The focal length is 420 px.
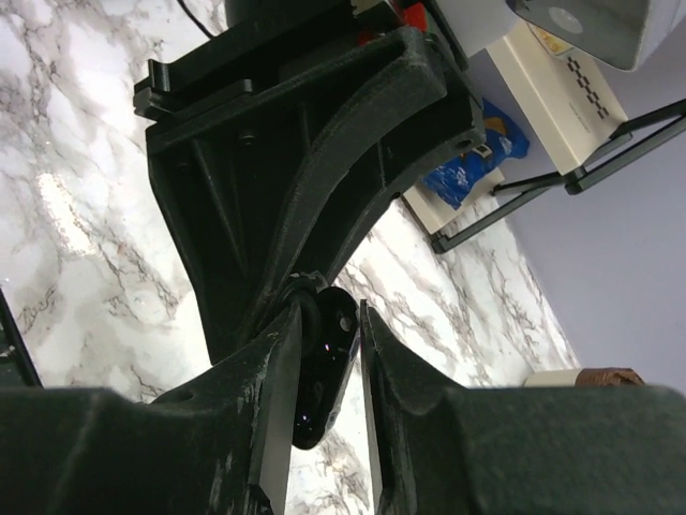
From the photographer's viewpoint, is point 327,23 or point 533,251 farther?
point 533,251

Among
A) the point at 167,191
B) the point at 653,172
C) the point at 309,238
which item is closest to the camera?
the point at 167,191

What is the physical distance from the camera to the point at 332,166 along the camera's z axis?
0.121m

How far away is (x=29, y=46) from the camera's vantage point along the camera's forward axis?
0.393 meters

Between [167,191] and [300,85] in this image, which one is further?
[167,191]

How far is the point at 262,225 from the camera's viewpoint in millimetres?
135

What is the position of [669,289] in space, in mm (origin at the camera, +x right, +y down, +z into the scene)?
(482, 44, 620)

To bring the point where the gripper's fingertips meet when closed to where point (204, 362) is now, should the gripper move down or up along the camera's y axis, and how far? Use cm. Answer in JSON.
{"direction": "down", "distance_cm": 7.6}

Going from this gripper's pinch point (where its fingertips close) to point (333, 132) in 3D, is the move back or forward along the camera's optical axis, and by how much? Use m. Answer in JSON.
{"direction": "back", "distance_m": 0.040}

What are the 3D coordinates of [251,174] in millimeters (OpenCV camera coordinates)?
(-30, -27, 134)

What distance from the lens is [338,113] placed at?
0.107 meters

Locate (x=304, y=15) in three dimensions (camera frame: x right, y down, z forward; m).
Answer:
(-0.011, -0.064, 0.109)

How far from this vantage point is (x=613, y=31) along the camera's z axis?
3.73 inches

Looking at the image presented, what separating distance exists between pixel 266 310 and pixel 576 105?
0.516m

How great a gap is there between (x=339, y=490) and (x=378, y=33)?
1.415 ft

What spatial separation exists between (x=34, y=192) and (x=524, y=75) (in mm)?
480

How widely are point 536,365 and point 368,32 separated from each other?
682 millimetres

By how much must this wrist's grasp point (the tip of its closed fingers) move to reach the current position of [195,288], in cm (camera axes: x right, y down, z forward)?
(-4.8, -0.9, 0.3)

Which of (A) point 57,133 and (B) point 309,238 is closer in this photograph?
(B) point 309,238

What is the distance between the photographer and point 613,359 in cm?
71.2

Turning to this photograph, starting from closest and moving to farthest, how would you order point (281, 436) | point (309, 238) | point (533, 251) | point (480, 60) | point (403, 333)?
point (281, 436), point (309, 238), point (403, 333), point (480, 60), point (533, 251)

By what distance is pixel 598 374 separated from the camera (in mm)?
552

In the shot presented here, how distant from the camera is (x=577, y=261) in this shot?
70.7 centimetres

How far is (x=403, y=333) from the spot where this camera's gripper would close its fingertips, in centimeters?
40.5

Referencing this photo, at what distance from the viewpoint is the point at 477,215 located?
713 millimetres

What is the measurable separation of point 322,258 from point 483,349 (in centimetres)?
51.5

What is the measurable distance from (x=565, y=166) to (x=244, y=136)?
41.7cm
